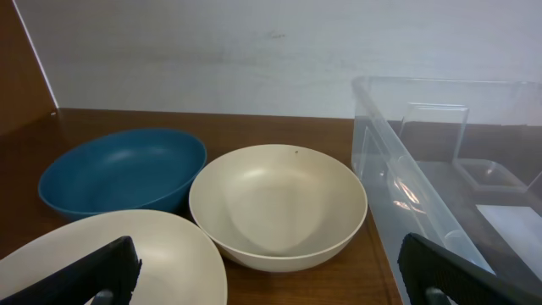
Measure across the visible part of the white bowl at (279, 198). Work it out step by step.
Actual span ≈ 18.4 cm
Edge pixels: (190, 208), (367, 208)
Span in pixels = 367 − 190 = 177 px
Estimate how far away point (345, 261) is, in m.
0.291
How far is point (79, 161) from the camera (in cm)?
39.2
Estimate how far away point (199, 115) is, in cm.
62.6
